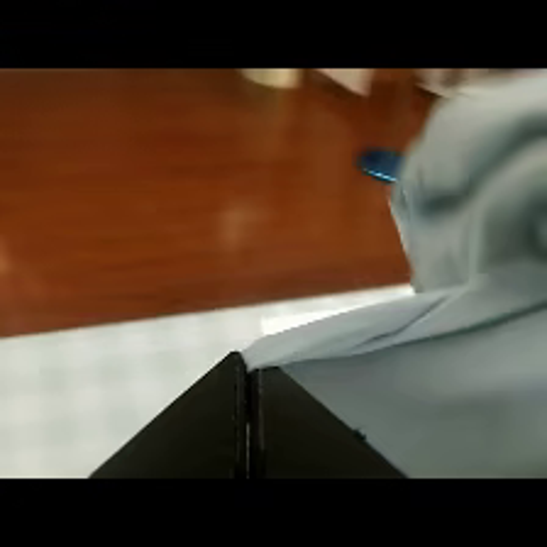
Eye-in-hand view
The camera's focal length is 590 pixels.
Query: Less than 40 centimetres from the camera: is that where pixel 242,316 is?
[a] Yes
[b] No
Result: [b]
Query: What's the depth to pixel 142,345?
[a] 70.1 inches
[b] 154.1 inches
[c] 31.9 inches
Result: [c]
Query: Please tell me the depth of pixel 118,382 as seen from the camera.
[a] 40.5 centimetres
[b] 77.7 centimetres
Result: [b]
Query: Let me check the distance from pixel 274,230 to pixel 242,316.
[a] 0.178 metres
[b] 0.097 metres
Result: [a]
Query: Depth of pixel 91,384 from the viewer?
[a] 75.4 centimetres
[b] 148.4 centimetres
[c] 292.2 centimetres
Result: [a]
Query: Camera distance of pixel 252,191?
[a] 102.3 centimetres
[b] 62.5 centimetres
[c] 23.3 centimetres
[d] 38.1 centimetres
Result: [a]
